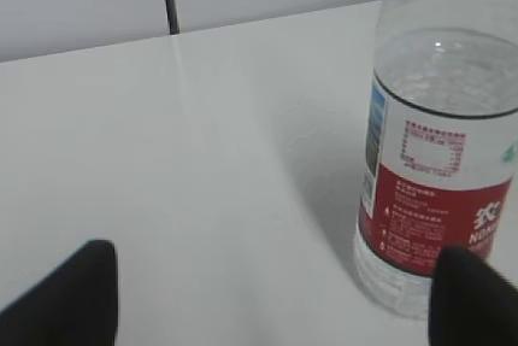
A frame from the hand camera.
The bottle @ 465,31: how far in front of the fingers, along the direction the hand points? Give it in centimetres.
Close to 9.6 cm.
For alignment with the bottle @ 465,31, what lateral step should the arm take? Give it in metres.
0.063 m to the right, approximately.
